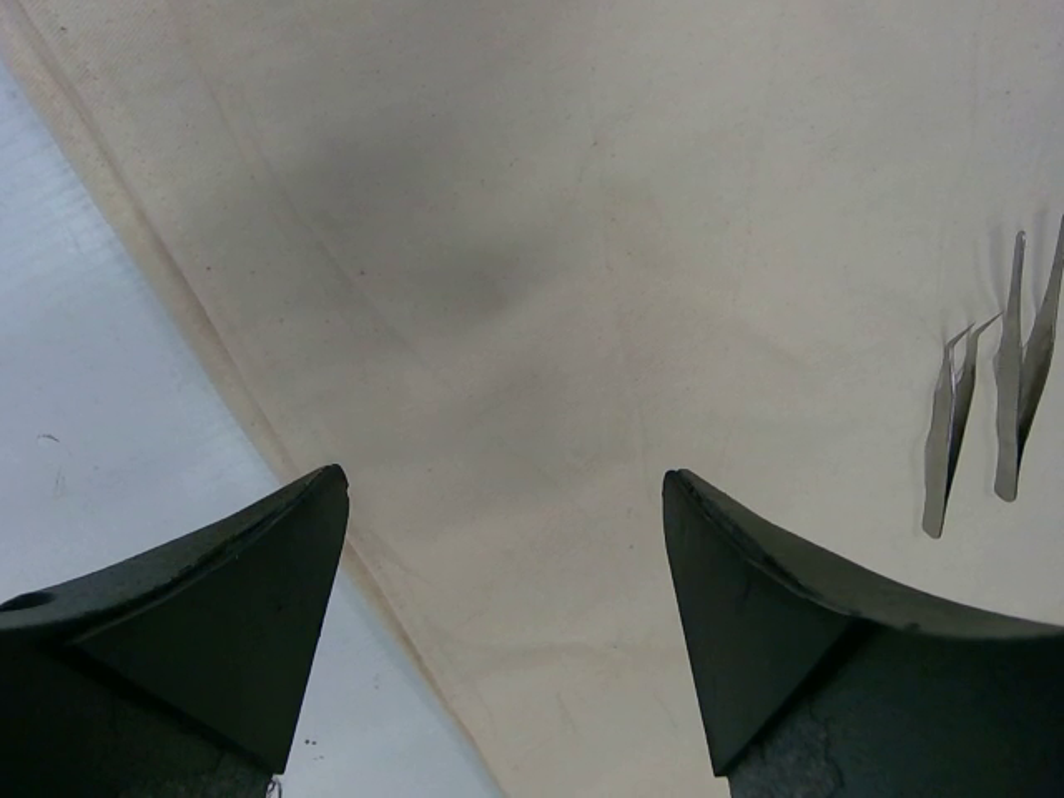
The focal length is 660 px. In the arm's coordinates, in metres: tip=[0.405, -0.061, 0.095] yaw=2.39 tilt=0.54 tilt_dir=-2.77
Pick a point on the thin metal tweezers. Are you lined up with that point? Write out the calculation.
Thin metal tweezers: at (1021, 364)
Where the gripper would land: (459, 368)
Error right in the image: about 0.245 m
Error up in the image: about -0.019 m
Image right, in the arm's axes = (cos(yaw), sin(yaw)) = (cos(2.39), sin(2.39)) = (-0.731, 0.683)
Image up, in the arm's axes = (-sin(yaw), cos(yaw)) = (-0.683, -0.731)
Move = error right * image right + error up * image up = 0.245 * (-0.731, 0.683) + (-0.019) * (-0.683, -0.731) = (-0.166, 0.181) m
Goal = tip + move = (0.405, -0.061) + (-0.166, 0.181) = (0.239, 0.120) m
Length of the move = sqrt((-0.166)^2 + 0.181^2) = 0.246 m
Lined up (within 0.02 m)? 0.246 >= 0.02, so no
